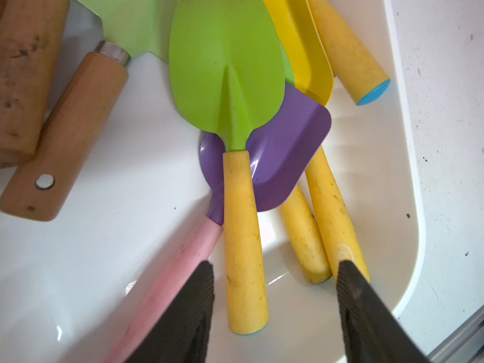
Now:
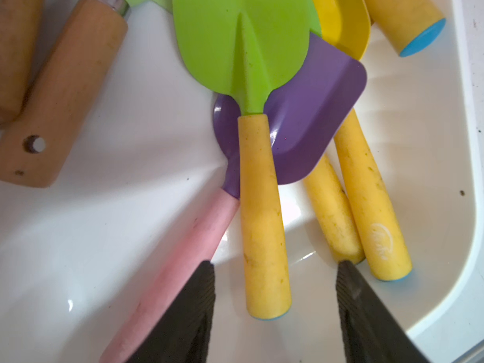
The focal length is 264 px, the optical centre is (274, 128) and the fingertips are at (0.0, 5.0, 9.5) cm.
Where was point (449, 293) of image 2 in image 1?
[397, 305]
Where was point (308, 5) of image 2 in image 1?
[283, 59]
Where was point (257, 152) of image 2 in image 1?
[239, 184]
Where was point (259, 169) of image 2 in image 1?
[241, 199]
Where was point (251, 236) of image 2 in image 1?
[234, 258]
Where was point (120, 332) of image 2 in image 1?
[107, 357]
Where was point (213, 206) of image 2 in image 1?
[198, 233]
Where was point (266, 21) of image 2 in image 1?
[248, 72]
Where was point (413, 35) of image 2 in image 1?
[366, 91]
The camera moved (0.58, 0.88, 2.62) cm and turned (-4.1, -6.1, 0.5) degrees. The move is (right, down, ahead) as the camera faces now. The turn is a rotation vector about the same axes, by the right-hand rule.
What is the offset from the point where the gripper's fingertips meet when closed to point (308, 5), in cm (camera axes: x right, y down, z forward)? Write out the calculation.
Match in image 1: (283, 59)
Lens distortion: small, but non-square pixels can throw off triangulation
Depth: about 14.6 cm
Right of the camera: about 1.9 cm
Down from the camera: about -6.4 cm
From the fingertips = (right, down, depth) - fingertips = (1.9, -6.4, 14.6) - (0.0, 5.0, 9.5) = (1.9, -11.4, 5.1) cm
Would the fingertips close on that exact spot? no
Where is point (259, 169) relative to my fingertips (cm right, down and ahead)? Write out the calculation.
Match in image 1: (241, 199)
Lens distortion: small, but non-square pixels can throw off triangulation
Depth: about 13.6 cm
Right of the camera = (x - centre x) * depth / focal length = (259 - 274) * 13.6 / 264 = -0.8 cm
Down from the camera = (y - centre y) * depth / focal length = (169 - 128) * 13.6 / 264 = 2.1 cm
From the fingertips = (right, down, depth) - fingertips = (-0.8, 2.1, 13.6) - (0.0, 5.0, 9.5) = (-0.8, -2.9, 4.1) cm
Would the fingertips close on that exact spot? no
